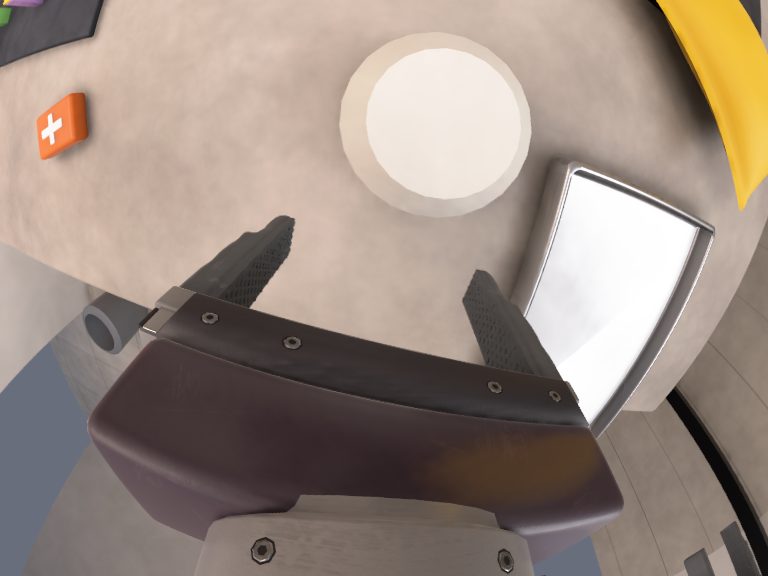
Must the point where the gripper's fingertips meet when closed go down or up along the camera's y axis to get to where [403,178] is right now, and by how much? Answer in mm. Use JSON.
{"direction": "up", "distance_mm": 33}

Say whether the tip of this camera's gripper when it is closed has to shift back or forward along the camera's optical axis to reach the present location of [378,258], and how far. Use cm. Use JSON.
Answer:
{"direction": "forward", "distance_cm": 10.9}

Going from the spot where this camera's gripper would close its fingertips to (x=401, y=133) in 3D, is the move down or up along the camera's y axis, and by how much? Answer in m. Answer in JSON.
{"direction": "up", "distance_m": 0.051}

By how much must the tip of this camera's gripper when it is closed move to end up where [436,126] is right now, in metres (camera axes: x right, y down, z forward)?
(0.023, -0.054, -0.062)

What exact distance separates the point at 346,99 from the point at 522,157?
0.300ft

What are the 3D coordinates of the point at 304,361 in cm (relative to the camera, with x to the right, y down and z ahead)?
(-1.7, 1.6, 6.4)

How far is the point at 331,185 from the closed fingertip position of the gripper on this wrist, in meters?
0.115

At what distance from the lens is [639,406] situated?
0.417 m

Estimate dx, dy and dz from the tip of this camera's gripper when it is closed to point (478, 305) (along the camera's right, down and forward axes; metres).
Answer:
(0.053, 0.026, -0.016)

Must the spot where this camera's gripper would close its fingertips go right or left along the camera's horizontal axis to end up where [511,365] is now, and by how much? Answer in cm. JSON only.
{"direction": "right", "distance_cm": 5.3}

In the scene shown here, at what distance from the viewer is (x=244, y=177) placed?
0.842 feet

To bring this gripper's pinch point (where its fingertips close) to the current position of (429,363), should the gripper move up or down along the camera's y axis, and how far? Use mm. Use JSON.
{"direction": "down", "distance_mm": 35}

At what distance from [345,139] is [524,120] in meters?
0.087

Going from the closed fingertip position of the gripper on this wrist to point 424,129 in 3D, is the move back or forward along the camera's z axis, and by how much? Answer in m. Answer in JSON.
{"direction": "back", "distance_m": 0.061}

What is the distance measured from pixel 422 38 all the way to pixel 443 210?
87 millimetres

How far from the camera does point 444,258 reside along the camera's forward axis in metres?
0.293

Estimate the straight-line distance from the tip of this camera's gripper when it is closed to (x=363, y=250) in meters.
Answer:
0.108

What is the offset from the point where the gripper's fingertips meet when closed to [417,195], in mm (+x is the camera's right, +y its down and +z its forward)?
(16, -26, -45)

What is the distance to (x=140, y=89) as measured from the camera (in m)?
0.205

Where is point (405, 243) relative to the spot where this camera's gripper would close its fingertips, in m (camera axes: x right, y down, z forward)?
(0.020, -0.025, 0.101)
